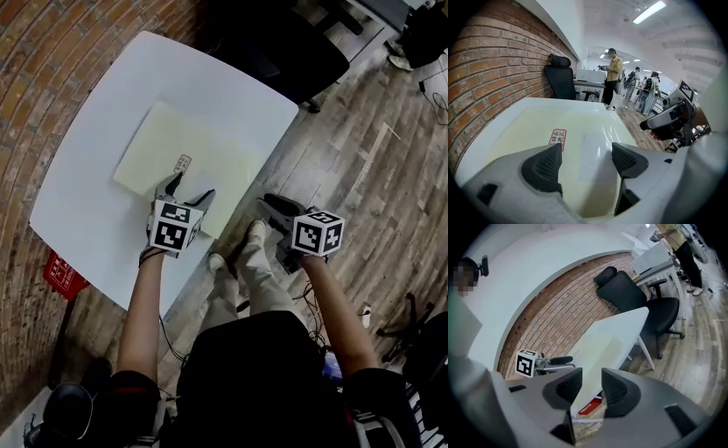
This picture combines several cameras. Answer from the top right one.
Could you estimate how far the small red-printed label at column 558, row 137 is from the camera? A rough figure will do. 18 centimeters
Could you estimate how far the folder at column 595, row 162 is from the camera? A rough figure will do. 13 centimeters
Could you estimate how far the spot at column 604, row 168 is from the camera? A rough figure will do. 12 centimeters
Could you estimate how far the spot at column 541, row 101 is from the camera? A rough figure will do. 37 centimeters
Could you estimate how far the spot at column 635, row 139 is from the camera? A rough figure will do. 106 centimeters
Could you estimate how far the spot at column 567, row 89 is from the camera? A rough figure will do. 87 centimeters
